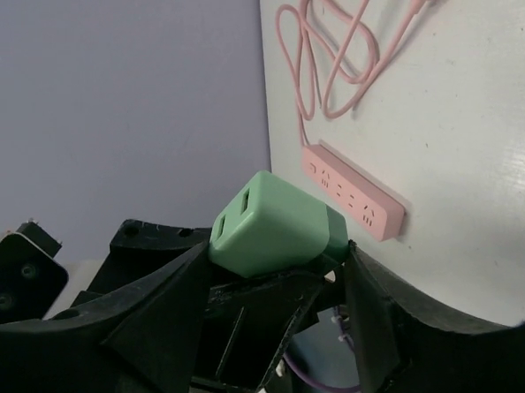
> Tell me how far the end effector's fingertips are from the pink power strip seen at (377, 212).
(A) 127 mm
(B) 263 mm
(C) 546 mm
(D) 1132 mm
B
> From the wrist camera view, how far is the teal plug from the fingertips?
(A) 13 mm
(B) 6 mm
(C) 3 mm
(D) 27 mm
D
